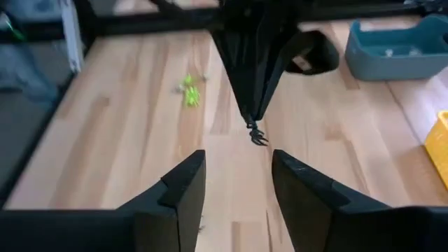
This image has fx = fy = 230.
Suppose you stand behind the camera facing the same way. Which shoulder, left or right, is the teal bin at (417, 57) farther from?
left
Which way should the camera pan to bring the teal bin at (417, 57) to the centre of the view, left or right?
right
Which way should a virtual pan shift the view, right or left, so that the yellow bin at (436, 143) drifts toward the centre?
right
